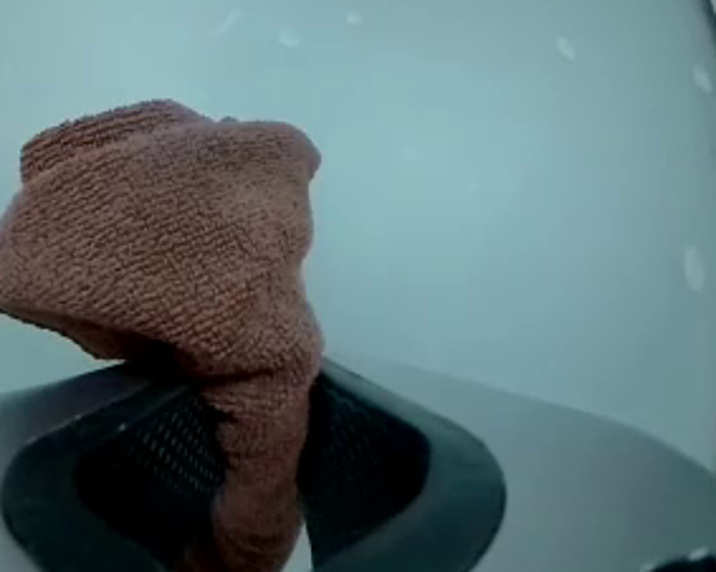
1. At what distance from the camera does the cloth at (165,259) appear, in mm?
Roughly 62 mm from the viewpoint.
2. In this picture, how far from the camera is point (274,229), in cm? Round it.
Close to 7 cm.
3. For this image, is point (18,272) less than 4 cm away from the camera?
no
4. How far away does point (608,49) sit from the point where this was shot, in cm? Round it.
Looks like 16 cm.
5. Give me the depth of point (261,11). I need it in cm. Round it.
Maybe 14 cm.
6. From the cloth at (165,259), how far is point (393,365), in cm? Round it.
Roughly 9 cm in a straight line.
